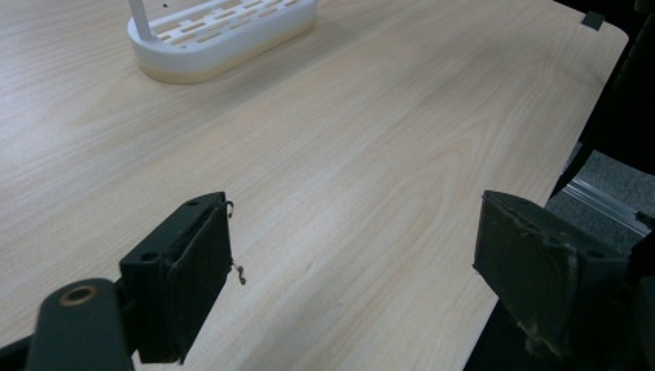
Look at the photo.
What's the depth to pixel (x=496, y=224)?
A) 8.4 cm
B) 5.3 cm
A) 8.4 cm
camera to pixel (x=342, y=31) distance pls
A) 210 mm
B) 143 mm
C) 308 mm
C) 308 mm
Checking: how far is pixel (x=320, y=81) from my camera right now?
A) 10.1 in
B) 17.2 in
A) 10.1 in
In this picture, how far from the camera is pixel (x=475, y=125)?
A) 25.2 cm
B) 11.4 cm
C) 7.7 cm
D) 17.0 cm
A) 25.2 cm
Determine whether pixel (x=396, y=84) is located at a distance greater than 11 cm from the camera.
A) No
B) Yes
B) Yes
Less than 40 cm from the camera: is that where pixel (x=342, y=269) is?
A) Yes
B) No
A) Yes
